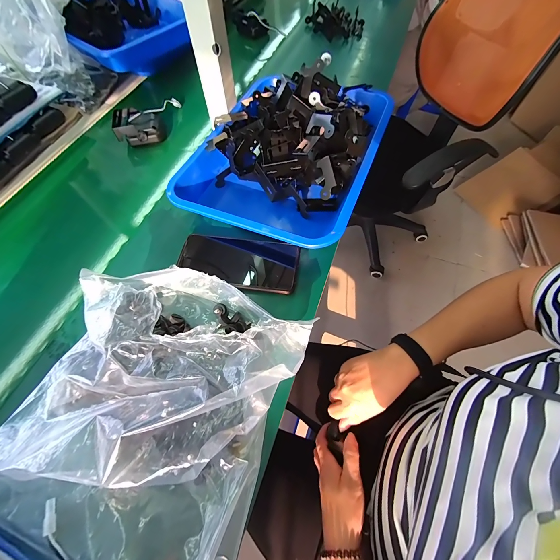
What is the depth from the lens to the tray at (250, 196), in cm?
41.9
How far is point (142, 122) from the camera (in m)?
0.498
